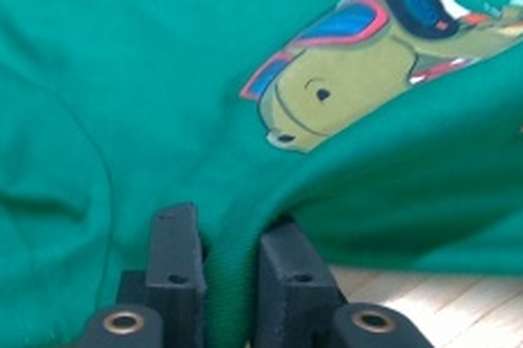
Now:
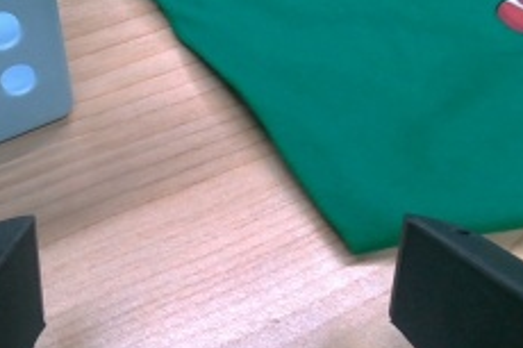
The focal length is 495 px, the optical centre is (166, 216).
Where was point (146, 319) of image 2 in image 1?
out of view
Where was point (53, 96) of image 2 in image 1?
out of view
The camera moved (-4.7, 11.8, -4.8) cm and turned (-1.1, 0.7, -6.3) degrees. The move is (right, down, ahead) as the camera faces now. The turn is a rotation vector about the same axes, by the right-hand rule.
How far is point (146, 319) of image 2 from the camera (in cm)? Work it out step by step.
In image 1: out of view, so can't triangulate
Estimated depth ≈ 11.9 cm
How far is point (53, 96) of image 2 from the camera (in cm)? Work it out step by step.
In image 1: out of view, so can't triangulate
Estimated depth ≈ 13.9 cm
